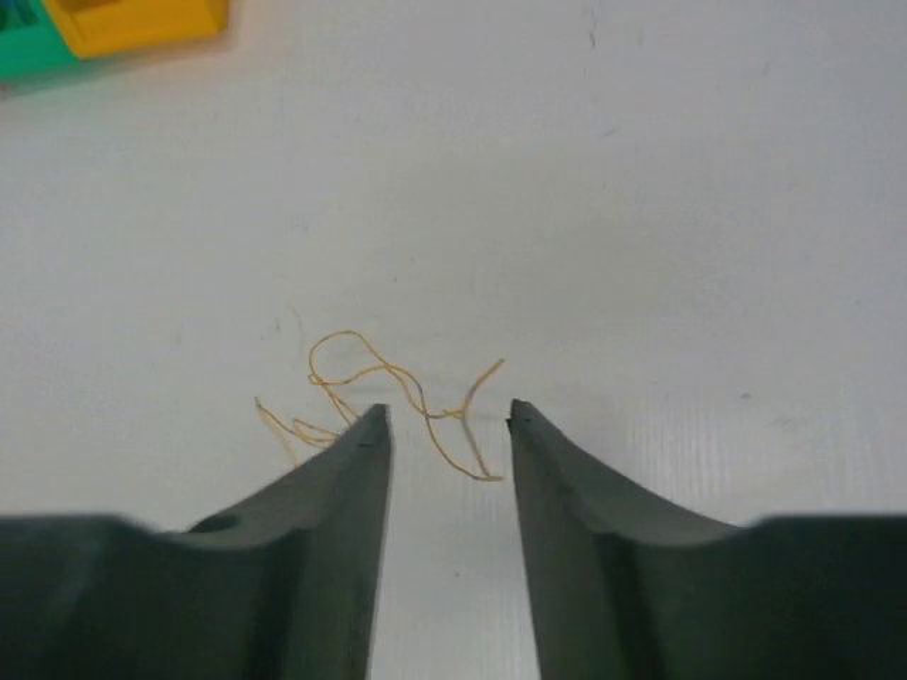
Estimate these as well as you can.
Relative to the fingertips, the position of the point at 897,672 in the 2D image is lower.
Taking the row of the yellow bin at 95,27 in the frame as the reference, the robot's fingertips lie below it.
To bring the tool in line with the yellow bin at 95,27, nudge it left.
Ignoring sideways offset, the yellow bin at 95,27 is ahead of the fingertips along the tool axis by 35.7 centimeters.
